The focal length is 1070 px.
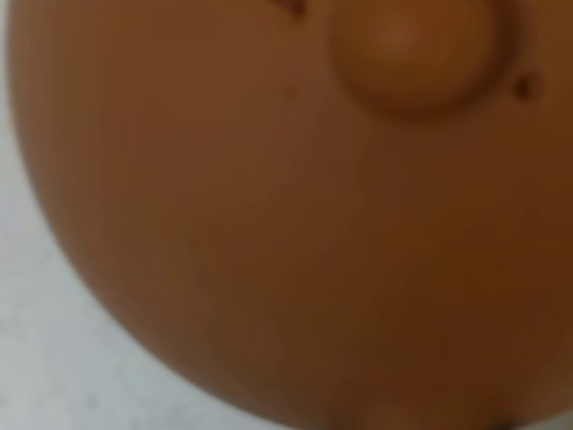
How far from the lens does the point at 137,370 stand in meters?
0.25

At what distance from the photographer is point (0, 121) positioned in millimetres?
260

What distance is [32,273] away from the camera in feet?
0.84

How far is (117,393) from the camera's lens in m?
0.25

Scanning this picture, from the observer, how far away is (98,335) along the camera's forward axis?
25.4 centimetres

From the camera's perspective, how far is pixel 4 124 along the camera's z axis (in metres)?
0.26

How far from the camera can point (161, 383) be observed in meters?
0.25

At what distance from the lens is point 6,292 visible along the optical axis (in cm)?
25.6
